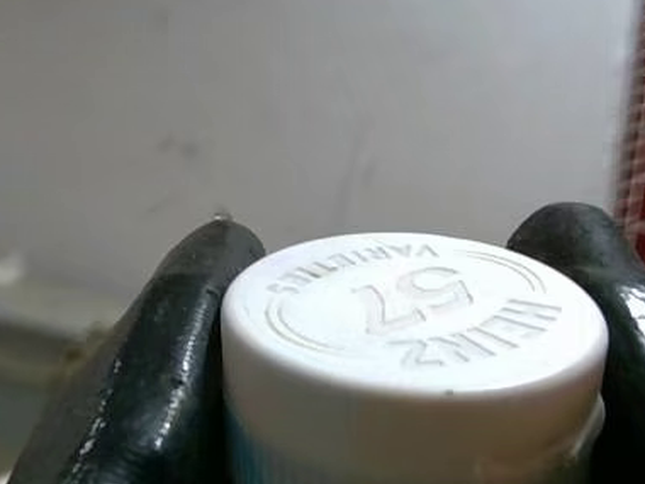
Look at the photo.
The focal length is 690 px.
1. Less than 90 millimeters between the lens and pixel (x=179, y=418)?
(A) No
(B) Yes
B
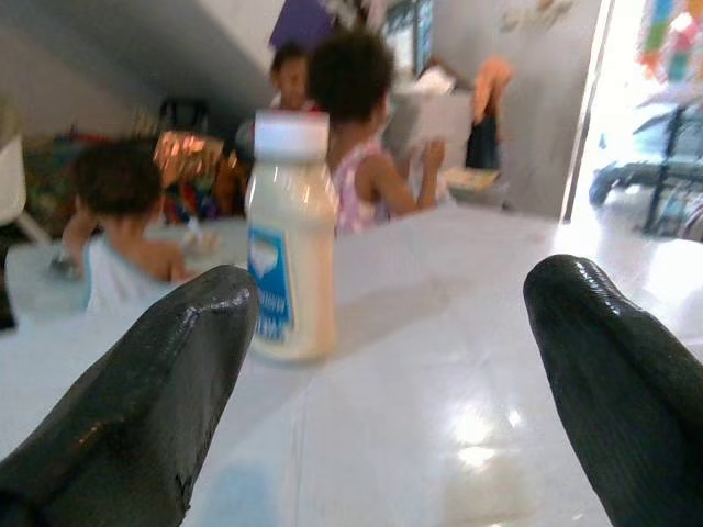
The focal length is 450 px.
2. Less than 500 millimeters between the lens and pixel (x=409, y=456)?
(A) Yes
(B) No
A
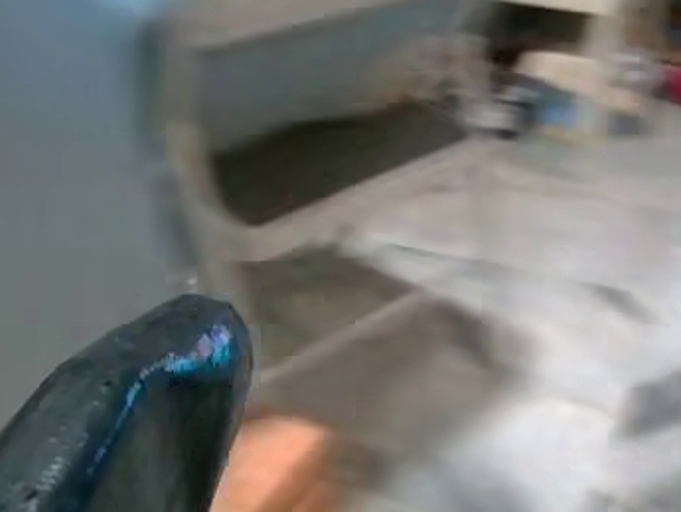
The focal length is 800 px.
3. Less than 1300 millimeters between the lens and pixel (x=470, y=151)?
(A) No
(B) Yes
B
